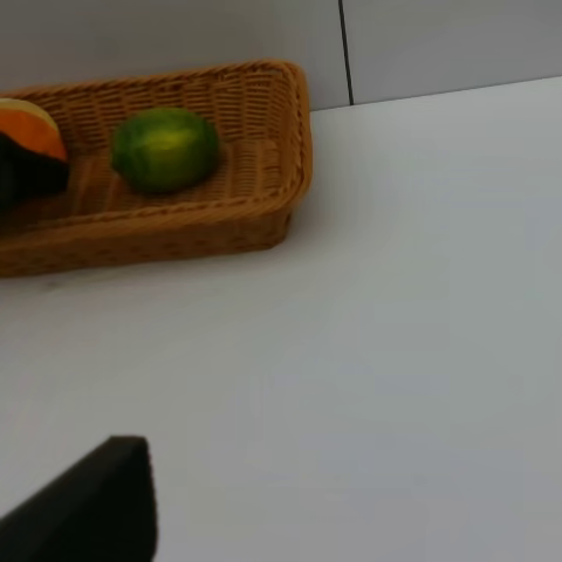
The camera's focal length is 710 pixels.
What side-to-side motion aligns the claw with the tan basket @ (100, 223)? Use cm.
18.1 centimetres to the left
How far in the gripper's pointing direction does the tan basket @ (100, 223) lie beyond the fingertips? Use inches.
14.8 inches
